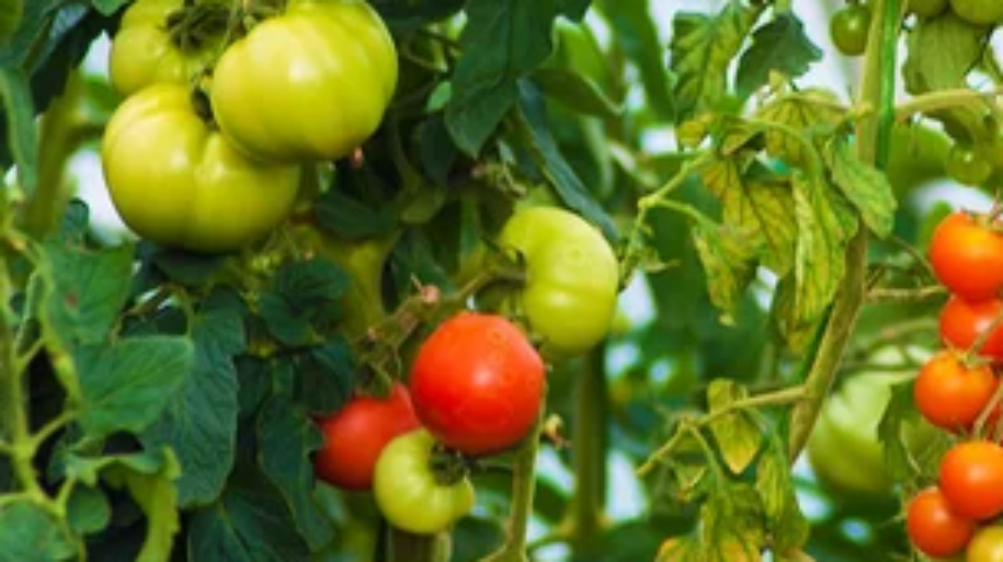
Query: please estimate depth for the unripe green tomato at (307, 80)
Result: 1.60 m.
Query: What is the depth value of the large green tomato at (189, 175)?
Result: 1.64 m.
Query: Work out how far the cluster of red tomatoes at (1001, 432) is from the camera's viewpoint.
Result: 1.56 m.
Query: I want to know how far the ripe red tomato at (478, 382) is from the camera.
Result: 1.64 m.
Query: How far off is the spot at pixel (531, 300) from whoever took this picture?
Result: 1.72 m.
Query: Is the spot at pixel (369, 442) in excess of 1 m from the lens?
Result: Yep.
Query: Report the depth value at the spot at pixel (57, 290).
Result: 1.47 m.
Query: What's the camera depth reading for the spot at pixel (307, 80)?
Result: 1.60 m.
